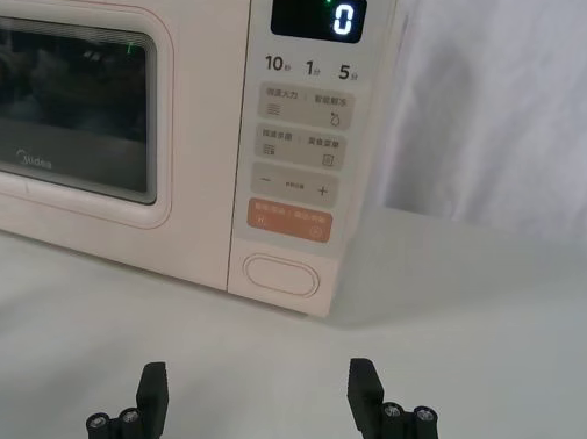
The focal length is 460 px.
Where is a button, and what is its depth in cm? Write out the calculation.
Position in the image: (277, 274)
Opposite edges: (244, 266), (318, 284)
Apparent size = √((318 - 244)² + (284 - 266)²) = 76 px
Actual size ≈ 5.6 cm
Distance from the camera = focal length · actual size / apparent size = 460 · 5.6 / 76 = 33.9 cm
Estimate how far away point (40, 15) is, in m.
0.313
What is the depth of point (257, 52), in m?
0.277
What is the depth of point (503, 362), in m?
0.340
